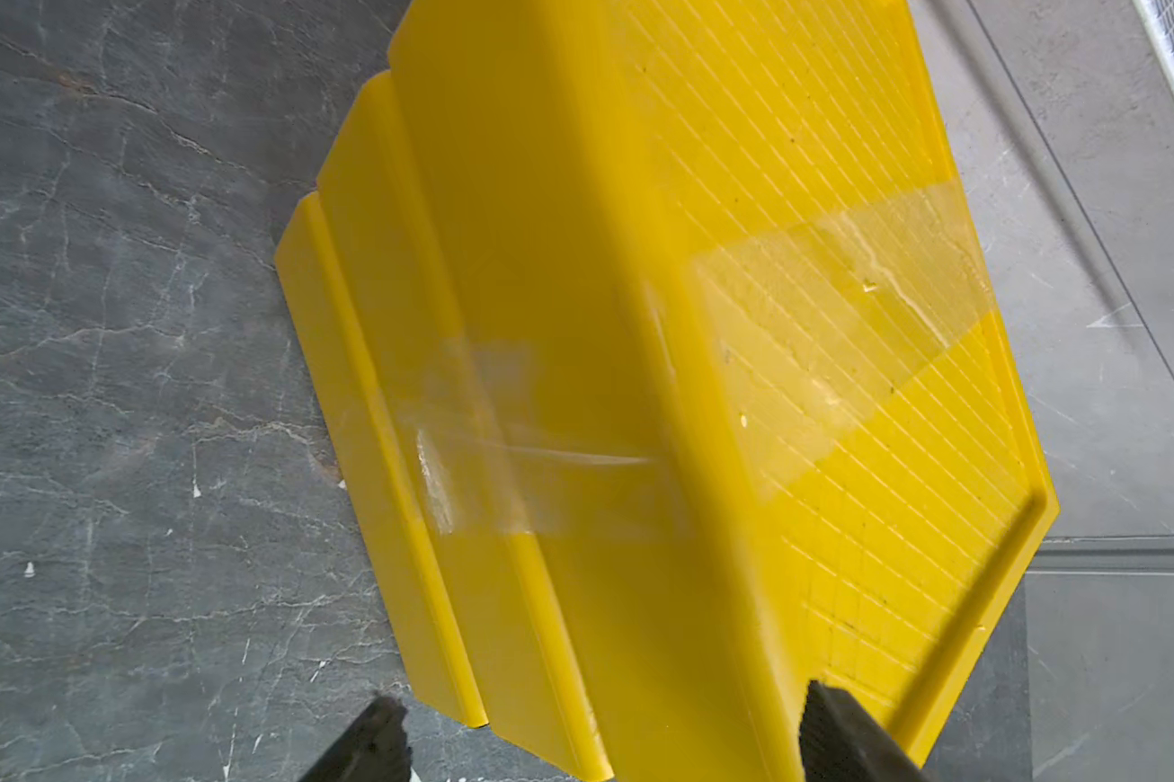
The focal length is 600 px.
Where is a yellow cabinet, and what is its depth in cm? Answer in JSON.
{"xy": [590, 297], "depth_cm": 13.1}
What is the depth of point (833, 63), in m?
0.186
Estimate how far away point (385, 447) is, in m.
0.228
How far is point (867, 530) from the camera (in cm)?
15.2
